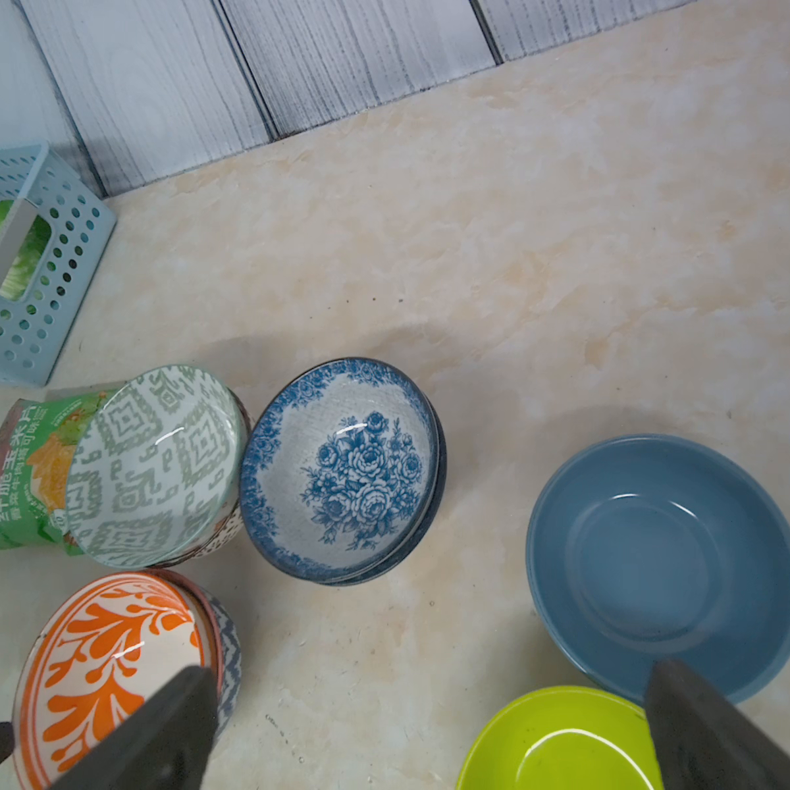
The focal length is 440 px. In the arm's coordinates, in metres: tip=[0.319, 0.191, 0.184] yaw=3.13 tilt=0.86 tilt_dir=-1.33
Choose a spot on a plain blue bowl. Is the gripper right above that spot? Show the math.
Plain blue bowl: pixel (665, 569)
Going straight down, the gripper lands at: (514, 621)
Gap right in the picture: about 0.080 m
Gap up in the picture: about 0.025 m
Picture right, in the arm's axes = (cos(yaw), sin(yaw)) = (cos(3.13), sin(3.13)) = (-1.000, 0.012)
Picture up, in the arm's axes = (-sin(yaw), cos(yaw)) = (-0.012, -1.000)
Move = gap right * picture right + gap up * picture up = 0.080 * (-1.000, 0.012) + 0.025 * (-0.012, -1.000) = (-0.080, -0.024) m
Goal = tip + move = (0.319, 0.191) + (-0.080, -0.024) = (0.239, 0.167) m
Length of the move = sqrt((-0.080)^2 + (-0.024)^2) = 0.084 m
Lined up (within 0.02 m)? 0.084 >= 0.02, so no
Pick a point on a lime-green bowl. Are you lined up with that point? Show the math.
Lime-green bowl: pixel (569, 736)
Going straight down, the gripper lands at: (514, 621)
Gap right in the picture: about 0.025 m
Gap up in the picture: about -0.048 m
Picture right, in the arm's axes = (cos(yaw), sin(yaw)) = (cos(3.13), sin(3.13)) = (-1.000, 0.012)
Picture up, in the arm's axes = (-sin(yaw), cos(yaw)) = (-0.012, -1.000)
Move = gap right * picture right + gap up * picture up = 0.025 * (-1.000, 0.012) + (-0.048) * (-0.012, -1.000) = (-0.024, 0.048) m
Goal = tip + move = (0.319, 0.191) + (-0.024, 0.048) = (0.295, 0.239) m
Length of the move = sqrt((-0.024)^2 + 0.048^2) = 0.054 m
Lined up (within 0.02 m)? 0.054 >= 0.02, so no
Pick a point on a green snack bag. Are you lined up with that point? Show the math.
Green snack bag: pixel (20, 498)
Going straight down, the gripper lands at: (514, 621)
Gap right in the picture: about -0.348 m
Gap up in the picture: about 0.072 m
Picture right, in the arm's axes = (cos(yaw), sin(yaw)) = (cos(3.13), sin(3.13)) = (-1.000, 0.012)
Picture up, in the arm's axes = (-sin(yaw), cos(yaw)) = (-0.012, -1.000)
Move = gap right * picture right + gap up * picture up = -0.348 * (-1.000, 0.012) + 0.072 * (-0.012, -1.000) = (0.347, -0.076) m
Goal = tip + move = (0.319, 0.191) + (0.347, -0.076) = (0.666, 0.115) m
Length of the move = sqrt(0.347^2 + (-0.076)^2) = 0.355 m
Lined up (within 0.02 m)? 0.355 >= 0.02, so no
